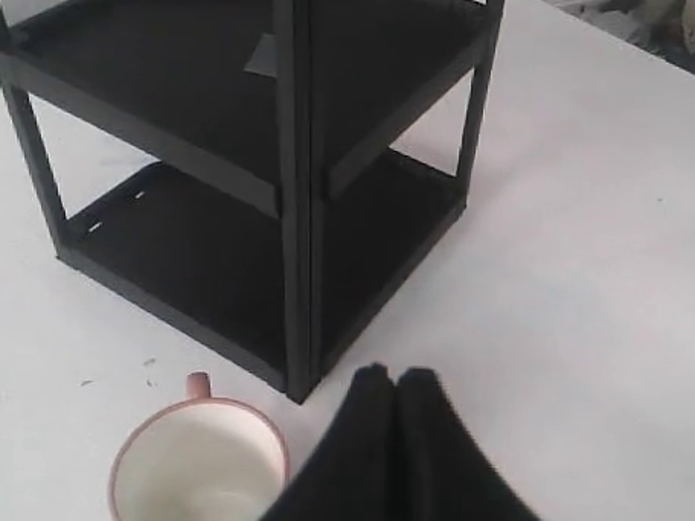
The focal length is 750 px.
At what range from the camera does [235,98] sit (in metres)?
0.41

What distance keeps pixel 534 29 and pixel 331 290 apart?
0.47 metres

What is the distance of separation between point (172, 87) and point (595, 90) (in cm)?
48.2

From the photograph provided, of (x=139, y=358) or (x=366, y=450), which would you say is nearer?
(x=366, y=450)

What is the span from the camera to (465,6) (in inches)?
19.30

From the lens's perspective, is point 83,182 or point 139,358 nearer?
point 139,358

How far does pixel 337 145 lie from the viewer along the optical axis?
385 mm

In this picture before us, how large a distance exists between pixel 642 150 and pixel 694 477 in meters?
0.33

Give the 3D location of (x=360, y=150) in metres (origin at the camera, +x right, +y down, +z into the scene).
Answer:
(0.007, -0.058, 0.392)

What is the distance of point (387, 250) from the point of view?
1.817 feet

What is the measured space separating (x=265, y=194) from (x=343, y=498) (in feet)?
0.98

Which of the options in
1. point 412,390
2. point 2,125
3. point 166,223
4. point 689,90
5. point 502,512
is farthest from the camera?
point 689,90

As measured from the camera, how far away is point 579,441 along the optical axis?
1.531 feet

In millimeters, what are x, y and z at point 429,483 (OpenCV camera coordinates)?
(9, 25, 84)

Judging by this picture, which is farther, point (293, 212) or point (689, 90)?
point (689, 90)

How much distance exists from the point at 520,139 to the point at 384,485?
633mm

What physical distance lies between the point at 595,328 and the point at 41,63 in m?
0.40

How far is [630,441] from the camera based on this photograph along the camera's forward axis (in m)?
0.47

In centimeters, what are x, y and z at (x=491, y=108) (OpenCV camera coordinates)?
(14.0, -14.8, 71.7)

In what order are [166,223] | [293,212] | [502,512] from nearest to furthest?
[502,512] → [293,212] → [166,223]

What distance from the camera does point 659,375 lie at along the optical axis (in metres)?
0.50

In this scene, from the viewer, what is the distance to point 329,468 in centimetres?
8.7

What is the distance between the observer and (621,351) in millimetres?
516
